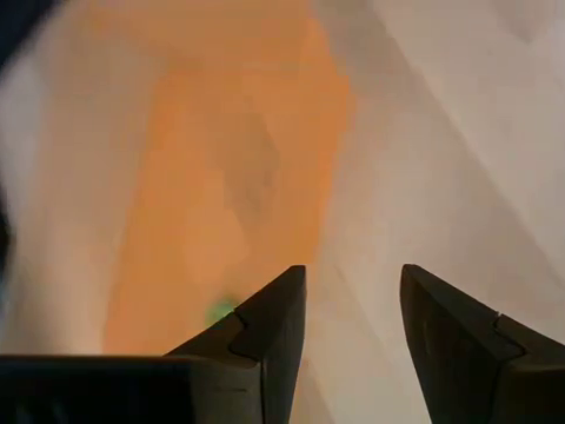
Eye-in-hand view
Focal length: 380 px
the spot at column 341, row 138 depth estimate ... 22 cm.
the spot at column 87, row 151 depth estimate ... 34 cm.
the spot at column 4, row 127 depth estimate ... 41 cm.
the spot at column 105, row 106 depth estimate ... 33 cm.
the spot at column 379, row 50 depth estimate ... 21 cm.
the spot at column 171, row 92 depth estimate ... 29 cm.
